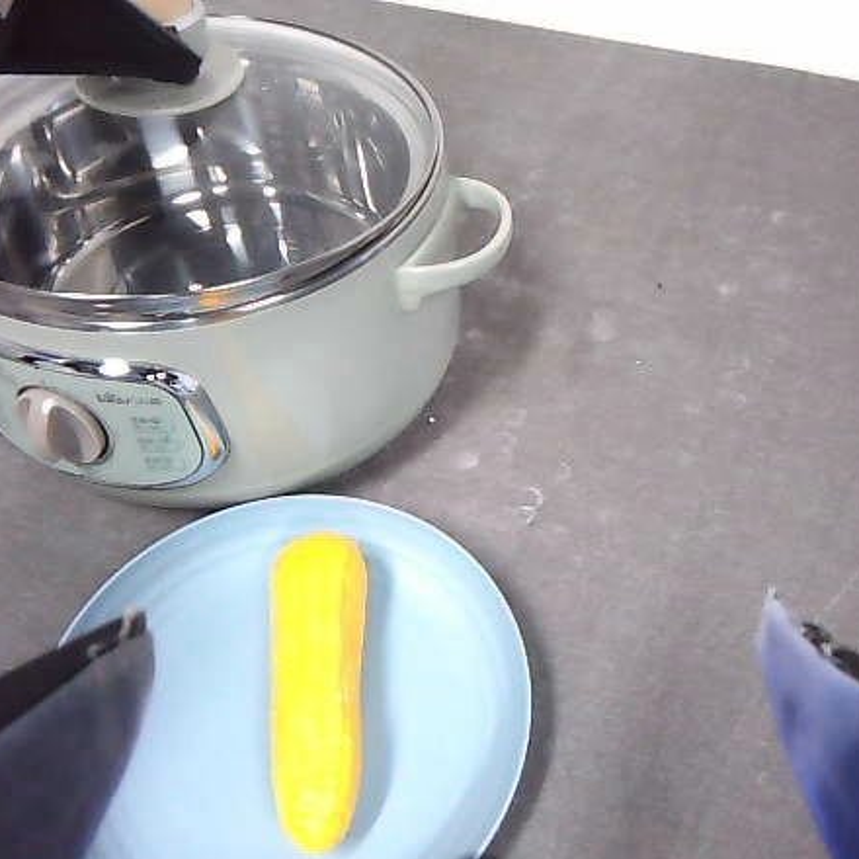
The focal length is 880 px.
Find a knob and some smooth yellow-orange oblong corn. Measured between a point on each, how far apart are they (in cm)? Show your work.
Knob: pixel (65, 434), depth ≈ 36.0 cm
Smooth yellow-orange oblong corn: pixel (321, 567), depth ≈ 37.2 cm
Offset in the image plane ≈ 11.6 cm
Depth offset = 37.2 - 36.0 = 1.2 cm
Total distance = sqrt(offset in the image plane^2 + depth offset^2) = sqrt(11.6^2 + 1.2^2) = 11.7 cm
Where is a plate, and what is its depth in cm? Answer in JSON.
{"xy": [190, 858], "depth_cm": 33.3}
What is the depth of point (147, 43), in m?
0.346
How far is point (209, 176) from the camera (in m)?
0.487
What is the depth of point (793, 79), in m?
0.682
